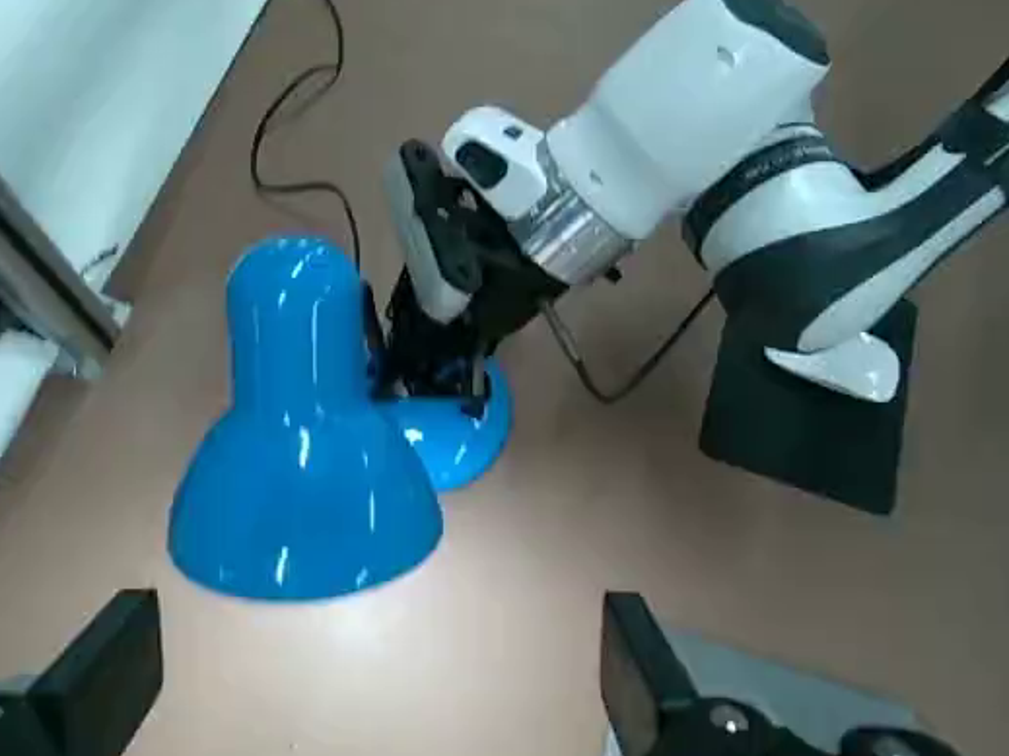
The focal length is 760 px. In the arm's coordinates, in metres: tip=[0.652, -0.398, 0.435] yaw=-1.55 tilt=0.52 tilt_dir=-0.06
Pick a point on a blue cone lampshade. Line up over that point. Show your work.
Blue cone lampshade: pixel (302, 446)
Spot straight below the gripper: (397, 649)
Offset right in the picture ~ -0.036 m
Offset up in the picture ~ 0.067 m
Picture right, in the arm's axes = (cos(yaw), sin(yaw)) = (cos(-1.55), sin(-1.55)) = (0.021, -1.000)
Picture up, in the arm's axes = (-sin(yaw), cos(yaw)) = (1.000, 0.021)
Move = offset right * picture right + offset up * picture up = -0.036 * (0.021, -1.000) + 0.067 * (1.000, 0.021) = (0.066, 0.037) m
New position = tip + move = (0.652, -0.398) + (0.066, 0.037) = (0.718, -0.361) m
Length of the move = sqrt(0.066**2 + 0.037**2) = 0.076 m
Lined up to begin with (within 0.02 m)? 0.076 >= 0.02, so no
